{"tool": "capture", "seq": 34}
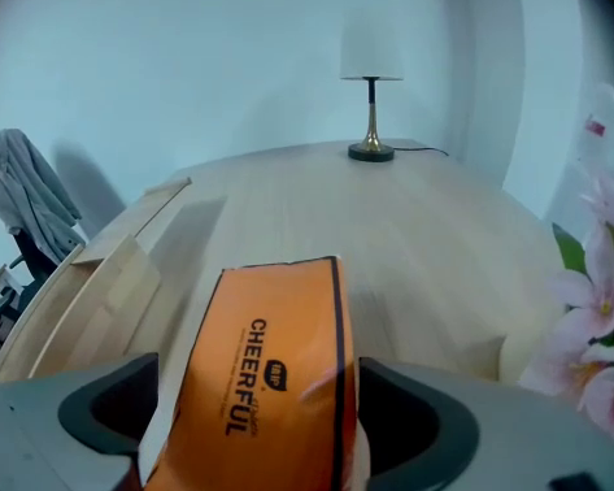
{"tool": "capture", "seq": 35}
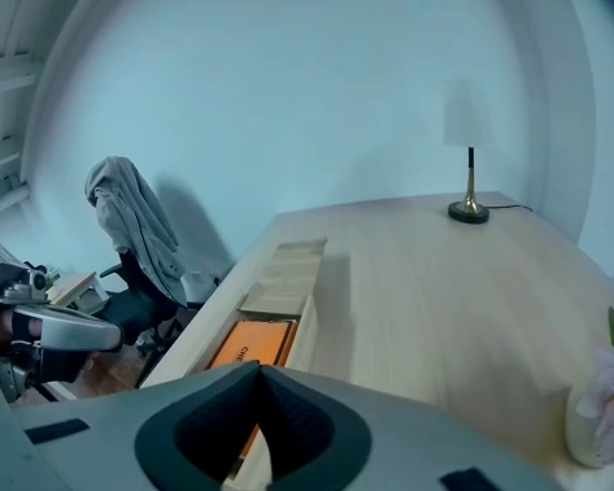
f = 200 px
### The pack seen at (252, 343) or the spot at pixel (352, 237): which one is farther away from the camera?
the spot at pixel (352, 237)

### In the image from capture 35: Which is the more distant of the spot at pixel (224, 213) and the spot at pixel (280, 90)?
the spot at pixel (224, 213)

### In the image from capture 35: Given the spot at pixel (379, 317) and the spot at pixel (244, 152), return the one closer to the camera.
the spot at pixel (379, 317)

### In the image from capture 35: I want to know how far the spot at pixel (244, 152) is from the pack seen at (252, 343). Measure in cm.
81.2 centimetres

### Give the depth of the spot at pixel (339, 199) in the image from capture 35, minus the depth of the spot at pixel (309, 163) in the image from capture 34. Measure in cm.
30.3 centimetres

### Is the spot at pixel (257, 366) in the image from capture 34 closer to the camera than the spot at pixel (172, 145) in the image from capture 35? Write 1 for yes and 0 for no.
1

